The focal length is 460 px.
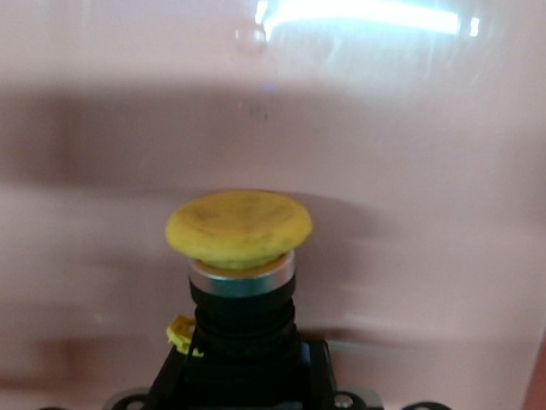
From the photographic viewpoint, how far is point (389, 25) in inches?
5.16

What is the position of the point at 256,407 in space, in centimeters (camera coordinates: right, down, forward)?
(-0.4, 5.6, 12.6)

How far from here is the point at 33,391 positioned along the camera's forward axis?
0.169m

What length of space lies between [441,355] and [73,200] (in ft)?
0.441

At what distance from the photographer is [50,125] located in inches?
5.63

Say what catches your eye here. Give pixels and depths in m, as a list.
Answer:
- button (237, 229): 0.124 m

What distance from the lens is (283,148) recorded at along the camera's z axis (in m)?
0.142

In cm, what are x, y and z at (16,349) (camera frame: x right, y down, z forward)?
(-9.1, 5.2, 16.5)

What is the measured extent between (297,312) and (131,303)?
5.7cm

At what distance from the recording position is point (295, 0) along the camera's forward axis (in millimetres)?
131

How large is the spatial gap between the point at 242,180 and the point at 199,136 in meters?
0.019

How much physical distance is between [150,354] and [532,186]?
0.455 feet

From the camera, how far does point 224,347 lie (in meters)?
0.128

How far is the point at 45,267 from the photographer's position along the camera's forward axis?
15.6 cm

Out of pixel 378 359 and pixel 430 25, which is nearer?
pixel 430 25

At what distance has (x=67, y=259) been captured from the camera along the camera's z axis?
155 millimetres
